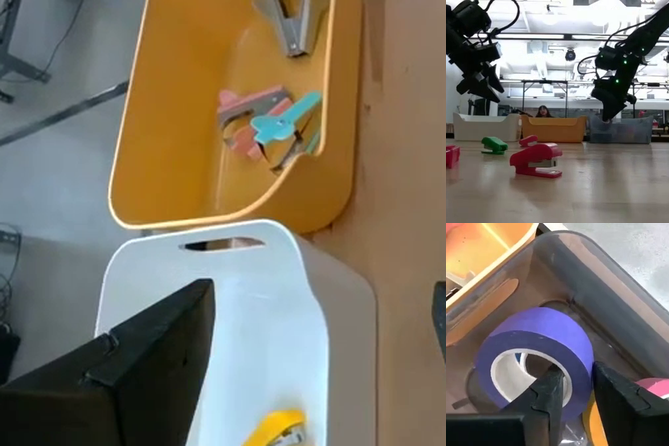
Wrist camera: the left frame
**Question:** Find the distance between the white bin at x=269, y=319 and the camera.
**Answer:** 265 mm

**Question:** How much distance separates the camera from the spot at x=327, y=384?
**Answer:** 169 mm

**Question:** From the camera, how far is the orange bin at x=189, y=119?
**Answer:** 325 mm

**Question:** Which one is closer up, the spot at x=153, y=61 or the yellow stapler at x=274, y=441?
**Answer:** the yellow stapler at x=274, y=441

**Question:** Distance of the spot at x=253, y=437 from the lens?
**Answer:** 228 mm

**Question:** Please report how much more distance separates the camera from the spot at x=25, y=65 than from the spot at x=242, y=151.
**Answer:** 2865 mm

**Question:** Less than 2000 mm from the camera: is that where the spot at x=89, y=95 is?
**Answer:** no

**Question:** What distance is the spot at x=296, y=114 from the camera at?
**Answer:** 253 mm

